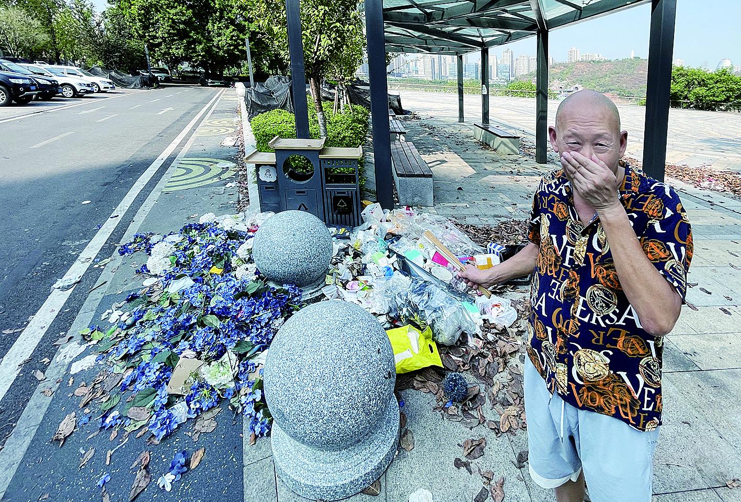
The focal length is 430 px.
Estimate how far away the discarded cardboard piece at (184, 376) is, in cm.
327.5
